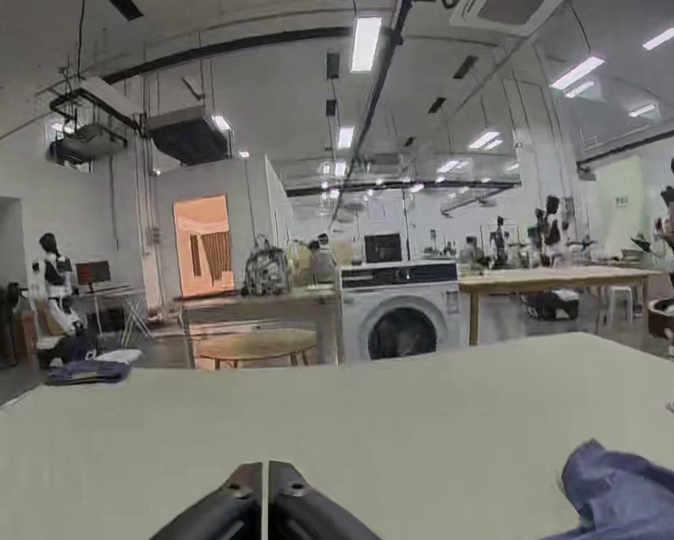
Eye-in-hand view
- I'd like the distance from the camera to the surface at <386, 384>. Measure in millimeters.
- Approximately 864 mm.
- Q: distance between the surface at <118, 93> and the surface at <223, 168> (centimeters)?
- Around 296.5 cm.
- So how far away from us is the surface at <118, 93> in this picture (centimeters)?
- That's 349.9 cm.
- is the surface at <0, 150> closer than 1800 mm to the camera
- No
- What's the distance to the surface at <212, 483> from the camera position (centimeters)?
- Roughly 42.7 cm from the viewpoint.
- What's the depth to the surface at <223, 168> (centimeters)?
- About 639.2 cm from the camera.
